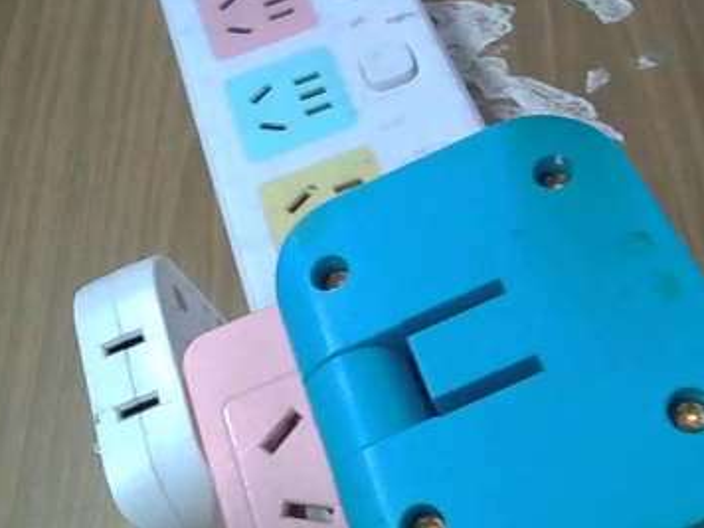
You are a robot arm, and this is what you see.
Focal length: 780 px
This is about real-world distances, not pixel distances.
Measure how far the spot at (264, 289) and the spot at (149, 66) are from each other. Use a full sentence.
In the real scene, the spot at (264, 289) and the spot at (149, 66) are separated by 130 mm, point to point.
Depth of the spot at (269, 70) from the viewer? Use a full sentence.
Measured from the camera, the spot at (269, 70) is 241 mm away.
Compare the depth of the spot at (481, 48) and the spot at (200, 343). Which is farther? Use a full sentence.
Between the spot at (481, 48) and the spot at (200, 343), the greater distance from the camera belongs to the spot at (481, 48).
In this picture, how far from the camera is the spot at (625, 30)? Use a full sentence.
The estimated depth of the spot at (625, 30) from the camera is 262 mm.
